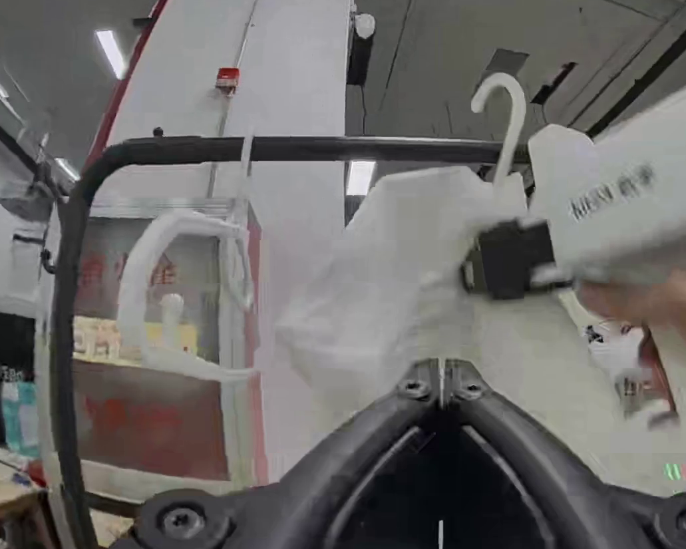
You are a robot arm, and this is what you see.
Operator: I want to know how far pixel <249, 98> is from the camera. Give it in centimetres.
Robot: 141.7 centimetres
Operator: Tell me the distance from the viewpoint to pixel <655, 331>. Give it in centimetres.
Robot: 13.8 centimetres
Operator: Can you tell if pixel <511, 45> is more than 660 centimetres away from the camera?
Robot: No
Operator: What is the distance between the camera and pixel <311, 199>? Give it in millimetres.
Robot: 1344 millimetres
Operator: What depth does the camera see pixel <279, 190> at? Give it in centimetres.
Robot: 133.6 centimetres
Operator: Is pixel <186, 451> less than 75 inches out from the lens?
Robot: Yes
